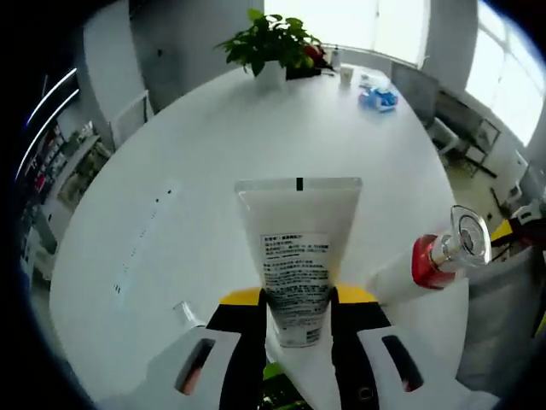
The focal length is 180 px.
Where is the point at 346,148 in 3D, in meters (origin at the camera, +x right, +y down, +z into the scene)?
(0.121, -0.136, 0.364)

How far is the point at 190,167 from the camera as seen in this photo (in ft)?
1.138

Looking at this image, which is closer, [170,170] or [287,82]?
[170,170]

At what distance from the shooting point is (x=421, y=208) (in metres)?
0.270

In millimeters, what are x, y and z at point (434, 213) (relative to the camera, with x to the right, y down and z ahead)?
(270, 6, 262)

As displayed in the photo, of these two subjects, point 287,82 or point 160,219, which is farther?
point 287,82

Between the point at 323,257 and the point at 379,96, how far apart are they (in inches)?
24.13

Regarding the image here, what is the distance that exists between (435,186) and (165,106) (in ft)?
10.615

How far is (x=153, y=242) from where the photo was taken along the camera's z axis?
0.247 m

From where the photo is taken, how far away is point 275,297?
0.320 ft

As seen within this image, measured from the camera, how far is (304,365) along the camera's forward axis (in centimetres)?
15.4

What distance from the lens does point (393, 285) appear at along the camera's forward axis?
126 millimetres

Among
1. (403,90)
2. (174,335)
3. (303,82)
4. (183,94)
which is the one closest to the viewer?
(174,335)

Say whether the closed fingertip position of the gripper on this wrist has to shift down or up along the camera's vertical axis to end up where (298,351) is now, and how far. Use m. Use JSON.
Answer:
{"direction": "down", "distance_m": 0.114}

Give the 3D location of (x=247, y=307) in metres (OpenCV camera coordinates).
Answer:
(-0.022, 0.050, 0.083)

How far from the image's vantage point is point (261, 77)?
0.544 m

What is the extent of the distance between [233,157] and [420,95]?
4.590 ft

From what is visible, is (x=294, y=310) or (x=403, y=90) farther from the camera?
(x=403, y=90)

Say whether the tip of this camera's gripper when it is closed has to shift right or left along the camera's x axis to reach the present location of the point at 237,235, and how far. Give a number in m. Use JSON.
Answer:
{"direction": "left", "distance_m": 0.075}

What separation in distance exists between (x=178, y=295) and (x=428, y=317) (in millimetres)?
358

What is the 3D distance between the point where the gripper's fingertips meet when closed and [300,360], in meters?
0.129

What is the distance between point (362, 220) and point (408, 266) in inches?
6.20

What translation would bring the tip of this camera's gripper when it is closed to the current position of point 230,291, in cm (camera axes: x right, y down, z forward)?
(-7.5, 5.3, 8.3)

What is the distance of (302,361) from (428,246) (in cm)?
18.2

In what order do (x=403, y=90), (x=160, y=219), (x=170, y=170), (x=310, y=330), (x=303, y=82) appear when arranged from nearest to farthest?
(x=310, y=330), (x=160, y=219), (x=170, y=170), (x=303, y=82), (x=403, y=90)

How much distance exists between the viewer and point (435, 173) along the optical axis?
0.322 m

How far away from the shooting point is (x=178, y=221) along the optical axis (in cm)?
26.9
